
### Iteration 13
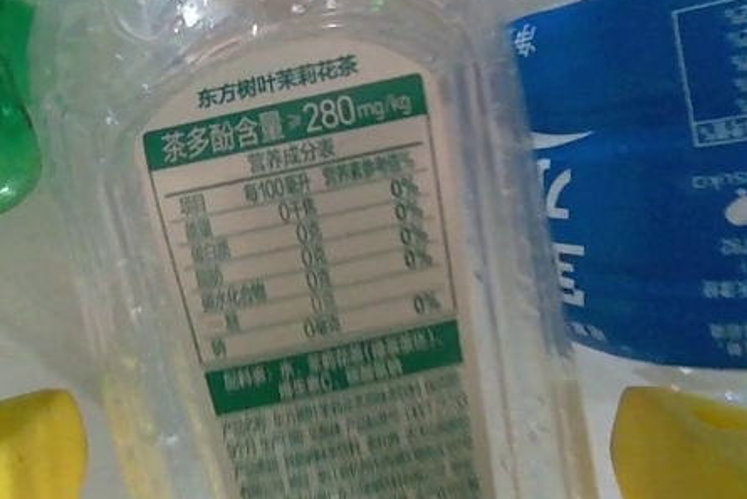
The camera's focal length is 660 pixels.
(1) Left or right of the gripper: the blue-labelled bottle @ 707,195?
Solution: In the photo, the blue-labelled bottle @ 707,195 is found to the right of the gripper.

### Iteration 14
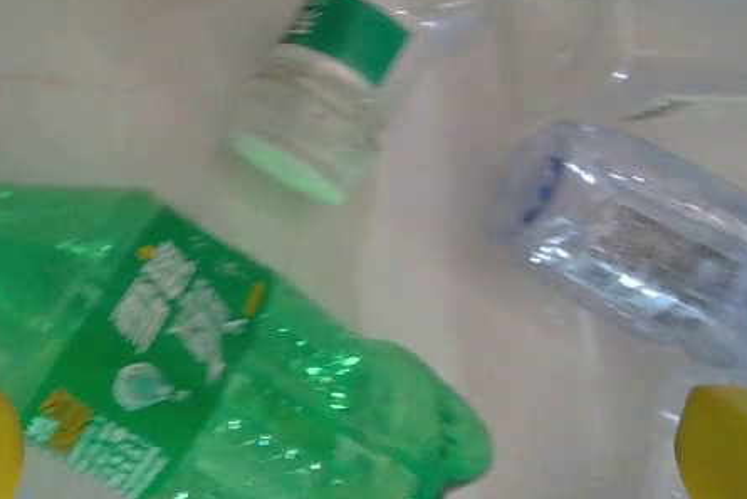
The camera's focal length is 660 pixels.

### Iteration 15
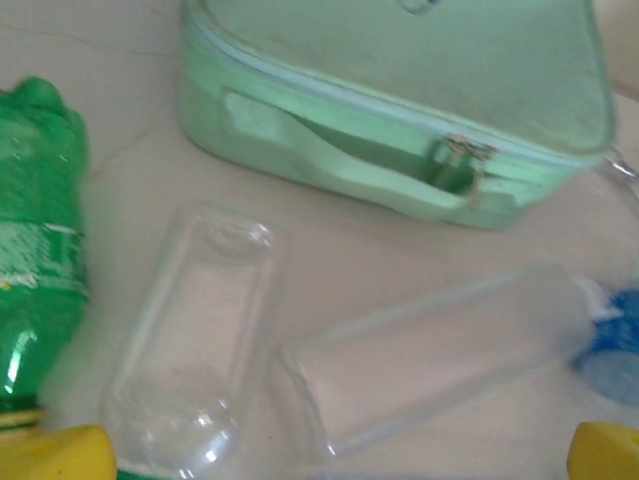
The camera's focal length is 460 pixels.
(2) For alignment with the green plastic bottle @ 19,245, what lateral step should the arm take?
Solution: The off-center distance of the green plastic bottle @ 19,245 from the gripper centerline is 0.126 m to the left.
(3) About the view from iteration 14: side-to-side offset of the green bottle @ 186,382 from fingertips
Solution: The lateral offset of the green bottle @ 186,382 from the gripper fingertips is 0.031 m to the left.

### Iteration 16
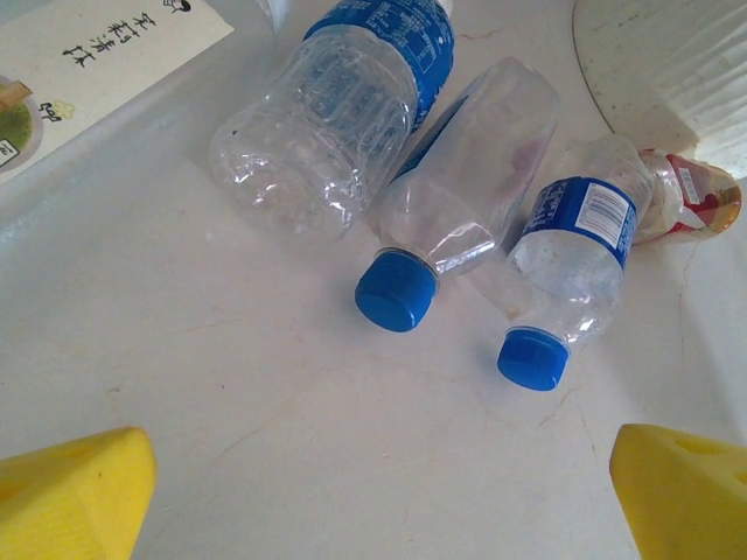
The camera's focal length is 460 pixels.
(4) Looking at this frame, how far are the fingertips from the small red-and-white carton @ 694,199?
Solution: The gap from the gripper tips to the small red-and-white carton @ 694,199 is around 0.293 m.
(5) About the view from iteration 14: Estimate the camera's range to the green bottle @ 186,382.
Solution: From where the picture was taken, the green bottle @ 186,382 is about 0.129 m away.
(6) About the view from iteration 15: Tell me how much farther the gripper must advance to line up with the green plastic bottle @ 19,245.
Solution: Looking down the gripper's axis, the fingertips are behind the green plastic bottle @ 19,245 by 0.097 m.
